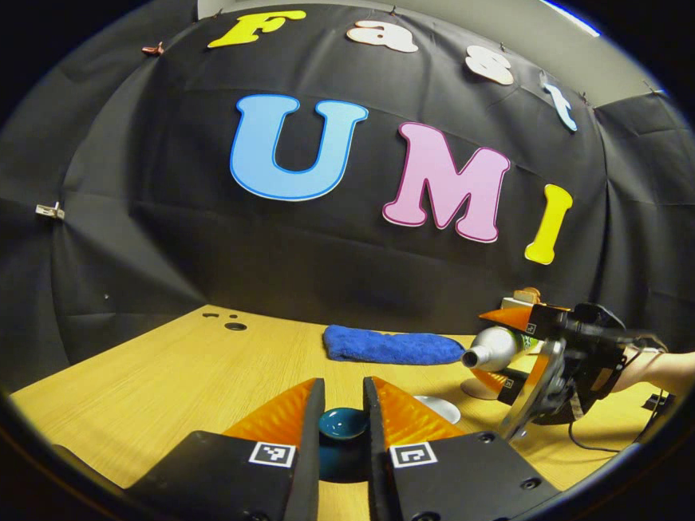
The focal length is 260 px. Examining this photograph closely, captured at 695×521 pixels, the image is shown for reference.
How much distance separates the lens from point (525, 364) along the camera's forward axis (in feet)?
1.624

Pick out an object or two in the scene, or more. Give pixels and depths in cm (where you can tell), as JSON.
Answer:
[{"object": "dark teal teacup lid", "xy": [342, 424], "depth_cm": 9.5}, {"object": "silver water bottle", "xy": [493, 349]}, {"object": "wooden table", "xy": [170, 378], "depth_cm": 25.9}, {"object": "open white-lined teacup", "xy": [439, 408]}, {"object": "brown coaster", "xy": [475, 388], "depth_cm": 37.1}, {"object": "folded blue towel", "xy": [393, 345], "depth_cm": 53.9}]

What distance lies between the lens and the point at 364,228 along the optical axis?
2.040 feet

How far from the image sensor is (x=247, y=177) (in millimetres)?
542

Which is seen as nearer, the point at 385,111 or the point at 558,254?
the point at 385,111

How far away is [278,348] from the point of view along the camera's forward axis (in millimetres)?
488

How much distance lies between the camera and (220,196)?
55.1 cm

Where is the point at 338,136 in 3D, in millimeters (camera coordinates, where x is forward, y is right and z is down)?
(563, -20, -349)

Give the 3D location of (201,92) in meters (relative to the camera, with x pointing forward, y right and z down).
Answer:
(0.474, -0.403, -0.540)

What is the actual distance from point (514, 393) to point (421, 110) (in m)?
0.750

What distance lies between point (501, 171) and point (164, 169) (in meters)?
0.949

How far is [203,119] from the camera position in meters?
0.492

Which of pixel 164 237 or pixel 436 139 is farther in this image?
pixel 436 139

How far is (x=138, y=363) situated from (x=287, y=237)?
1.503ft

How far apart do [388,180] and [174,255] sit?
60.1cm

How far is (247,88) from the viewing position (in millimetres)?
496

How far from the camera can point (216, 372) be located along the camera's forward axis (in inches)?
12.68
